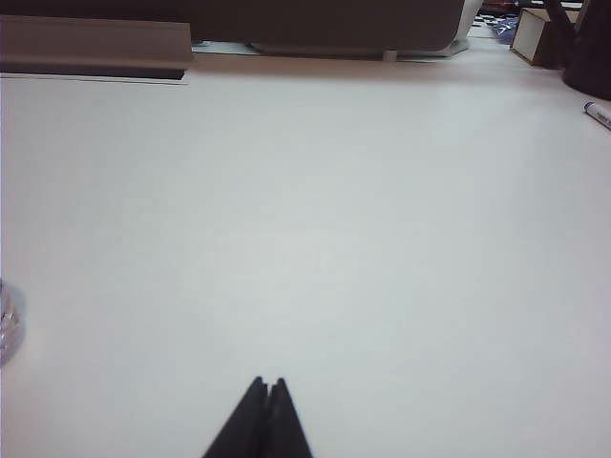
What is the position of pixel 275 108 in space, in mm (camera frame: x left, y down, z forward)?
(45, -151, 550)

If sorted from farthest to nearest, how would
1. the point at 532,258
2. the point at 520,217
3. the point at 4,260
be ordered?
the point at 520,217 > the point at 532,258 > the point at 4,260

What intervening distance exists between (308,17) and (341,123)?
258 millimetres

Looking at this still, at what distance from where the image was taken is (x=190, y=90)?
1.922 ft

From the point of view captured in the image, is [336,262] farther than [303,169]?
No

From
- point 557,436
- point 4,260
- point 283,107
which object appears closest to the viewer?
point 557,436

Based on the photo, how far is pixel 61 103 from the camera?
20.85 inches

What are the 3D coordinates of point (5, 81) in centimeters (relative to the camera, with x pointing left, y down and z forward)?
(41.1, -19.6, 58.3)

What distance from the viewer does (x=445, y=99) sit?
0.604 metres

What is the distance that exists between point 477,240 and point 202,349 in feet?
0.741

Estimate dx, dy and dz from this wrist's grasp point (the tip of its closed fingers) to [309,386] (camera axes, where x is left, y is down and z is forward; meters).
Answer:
(-0.008, 0.049, 0.140)

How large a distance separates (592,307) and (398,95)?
398 mm

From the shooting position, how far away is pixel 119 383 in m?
0.233

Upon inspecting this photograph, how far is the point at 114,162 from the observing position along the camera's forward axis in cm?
42.1

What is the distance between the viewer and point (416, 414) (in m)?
0.226

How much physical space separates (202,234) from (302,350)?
13.3cm

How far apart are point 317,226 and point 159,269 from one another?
12.5cm

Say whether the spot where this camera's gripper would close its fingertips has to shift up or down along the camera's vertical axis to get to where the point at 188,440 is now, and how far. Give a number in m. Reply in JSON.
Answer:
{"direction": "down", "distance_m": 0.065}

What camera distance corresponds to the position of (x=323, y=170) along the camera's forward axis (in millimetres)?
428

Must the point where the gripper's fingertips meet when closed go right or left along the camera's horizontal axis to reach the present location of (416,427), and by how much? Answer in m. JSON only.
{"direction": "right", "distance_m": 0.062}

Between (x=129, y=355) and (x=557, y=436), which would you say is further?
(x=129, y=355)

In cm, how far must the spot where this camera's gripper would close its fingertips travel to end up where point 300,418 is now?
13.8

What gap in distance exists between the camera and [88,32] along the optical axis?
0.653 meters

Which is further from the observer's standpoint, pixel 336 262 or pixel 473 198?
pixel 473 198

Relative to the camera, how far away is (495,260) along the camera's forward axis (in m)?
0.330

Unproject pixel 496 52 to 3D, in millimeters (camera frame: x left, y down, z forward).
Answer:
(-350, -331, 822)
